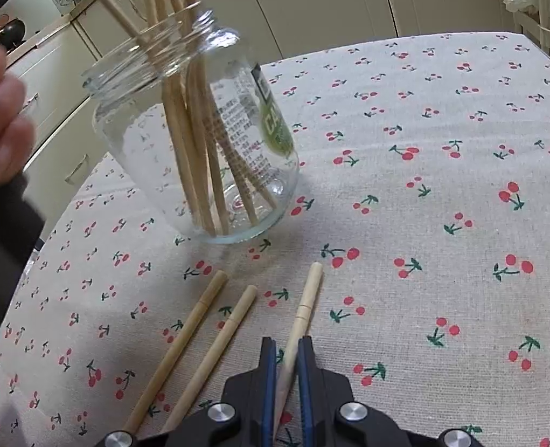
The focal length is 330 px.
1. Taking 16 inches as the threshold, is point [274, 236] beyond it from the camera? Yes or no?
No.
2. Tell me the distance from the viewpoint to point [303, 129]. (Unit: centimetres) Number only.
24.0
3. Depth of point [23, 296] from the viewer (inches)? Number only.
9.9
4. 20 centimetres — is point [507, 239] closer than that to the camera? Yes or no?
Yes.
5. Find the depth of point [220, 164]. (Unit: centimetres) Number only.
14.4
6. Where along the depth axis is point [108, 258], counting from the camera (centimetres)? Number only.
22.8
